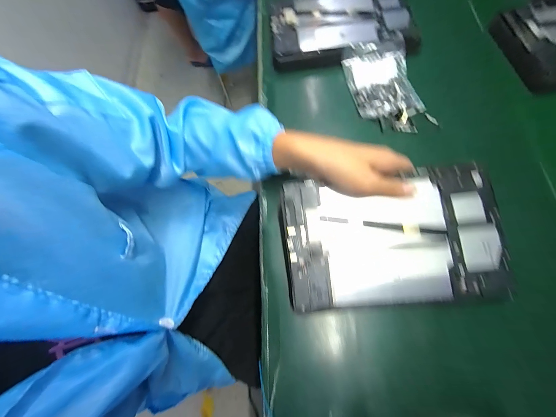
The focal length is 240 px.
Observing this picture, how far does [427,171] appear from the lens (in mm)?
283

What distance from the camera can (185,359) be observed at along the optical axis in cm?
35.3

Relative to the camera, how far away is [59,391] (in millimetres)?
180

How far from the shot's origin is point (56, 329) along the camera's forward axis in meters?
0.176

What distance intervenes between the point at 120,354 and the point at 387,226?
312 millimetres

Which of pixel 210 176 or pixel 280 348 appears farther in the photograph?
pixel 210 176

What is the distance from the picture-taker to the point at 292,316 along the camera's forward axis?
0.976 feet

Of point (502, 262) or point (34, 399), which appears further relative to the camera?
point (502, 262)

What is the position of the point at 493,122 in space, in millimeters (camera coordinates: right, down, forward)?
(379, -152, 415)

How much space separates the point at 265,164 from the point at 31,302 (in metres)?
0.239

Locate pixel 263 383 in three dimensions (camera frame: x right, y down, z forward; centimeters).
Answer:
(-1.6, 20.4, 27.5)

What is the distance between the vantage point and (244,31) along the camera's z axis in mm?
794

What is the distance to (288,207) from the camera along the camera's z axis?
0.946ft

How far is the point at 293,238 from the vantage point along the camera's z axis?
0.281 meters

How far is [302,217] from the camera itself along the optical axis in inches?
11.24

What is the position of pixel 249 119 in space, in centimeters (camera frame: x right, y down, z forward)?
(-3.4, -10.9, 28.9)

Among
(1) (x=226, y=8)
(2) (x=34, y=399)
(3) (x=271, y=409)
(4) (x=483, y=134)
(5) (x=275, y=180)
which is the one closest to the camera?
(2) (x=34, y=399)

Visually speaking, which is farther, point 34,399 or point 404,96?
point 404,96

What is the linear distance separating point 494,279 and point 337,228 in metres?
0.176

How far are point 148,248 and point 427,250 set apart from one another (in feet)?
1.105

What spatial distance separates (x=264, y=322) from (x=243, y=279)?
0.185m

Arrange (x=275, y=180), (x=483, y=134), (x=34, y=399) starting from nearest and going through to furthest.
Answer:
1. (x=34, y=399)
2. (x=275, y=180)
3. (x=483, y=134)

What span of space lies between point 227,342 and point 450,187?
1.398ft
